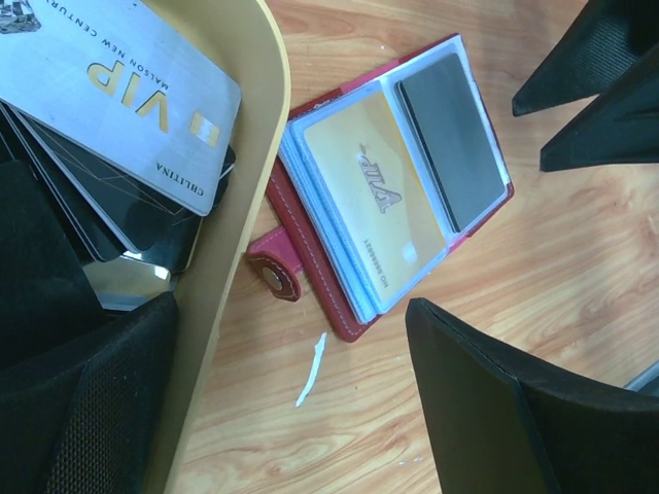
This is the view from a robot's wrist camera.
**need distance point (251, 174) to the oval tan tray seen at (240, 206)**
0.011 meters

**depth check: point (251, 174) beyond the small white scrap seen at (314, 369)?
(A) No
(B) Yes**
(A)

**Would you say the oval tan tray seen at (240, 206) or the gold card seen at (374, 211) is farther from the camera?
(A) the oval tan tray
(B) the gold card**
(B)

